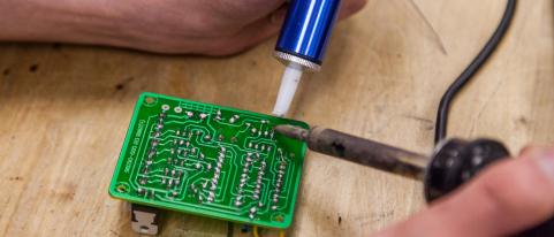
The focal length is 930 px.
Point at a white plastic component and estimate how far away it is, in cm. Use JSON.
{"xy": [287, 89], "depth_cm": 39.0}
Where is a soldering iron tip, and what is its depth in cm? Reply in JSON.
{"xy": [293, 131], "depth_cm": 36.9}
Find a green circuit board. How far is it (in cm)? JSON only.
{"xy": [209, 161], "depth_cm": 37.6}
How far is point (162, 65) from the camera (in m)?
0.421
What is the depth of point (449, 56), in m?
0.430
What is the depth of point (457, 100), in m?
0.418
